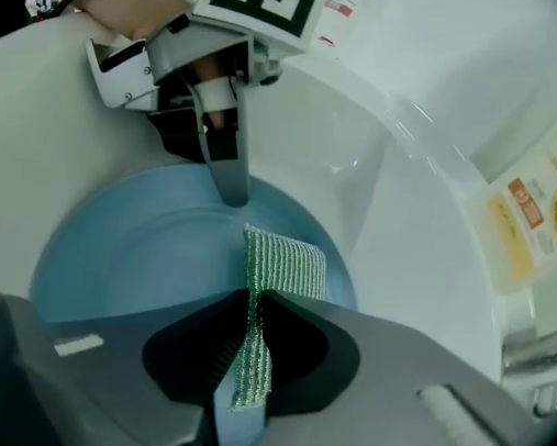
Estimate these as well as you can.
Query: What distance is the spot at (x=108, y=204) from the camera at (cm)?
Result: About 8cm from the camera.
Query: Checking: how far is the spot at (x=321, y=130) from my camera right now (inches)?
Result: 7in.
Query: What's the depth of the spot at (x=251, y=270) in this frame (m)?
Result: It's roughly 0.12m from the lens.
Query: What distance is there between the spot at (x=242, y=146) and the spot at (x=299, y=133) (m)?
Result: About 0.12m.
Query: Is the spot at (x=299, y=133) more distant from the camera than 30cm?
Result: no
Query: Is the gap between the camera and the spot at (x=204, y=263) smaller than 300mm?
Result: yes
